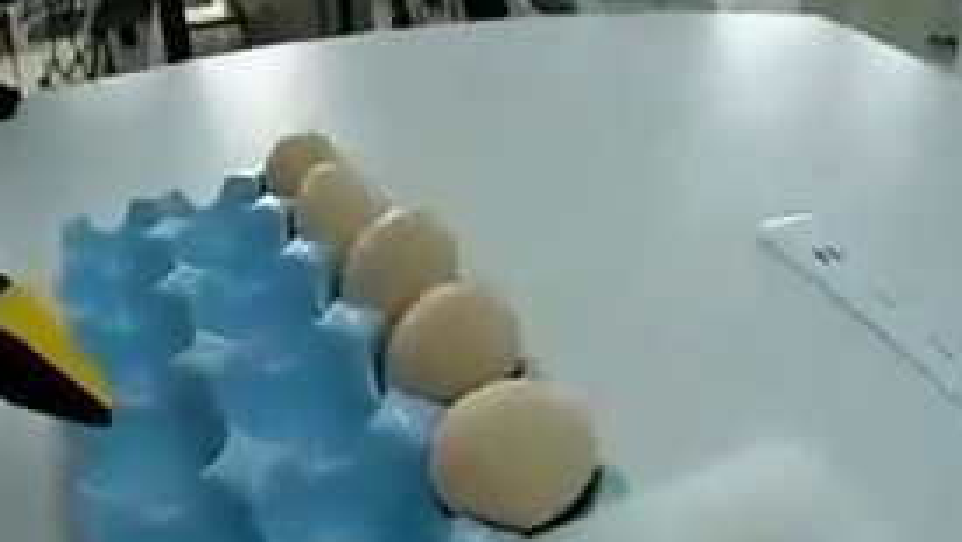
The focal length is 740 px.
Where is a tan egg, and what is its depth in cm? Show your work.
Location: (515, 445)
Edge pixels: (440, 425), (591, 481)
Size in the image = sqrt((591 - 440)**2 + (481 - 425)**2) = 161 px
Physical size ~ 4.3 cm
Depth = focal length * physical size / size in the image = 740 * 4.3 / 161 = 19.8 cm
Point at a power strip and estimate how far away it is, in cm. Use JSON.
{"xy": [865, 277], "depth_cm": 32.5}
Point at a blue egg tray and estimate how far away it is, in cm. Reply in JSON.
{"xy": [260, 456], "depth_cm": 20.0}
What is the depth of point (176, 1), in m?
0.849
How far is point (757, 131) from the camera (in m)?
0.478
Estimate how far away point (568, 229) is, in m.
0.369
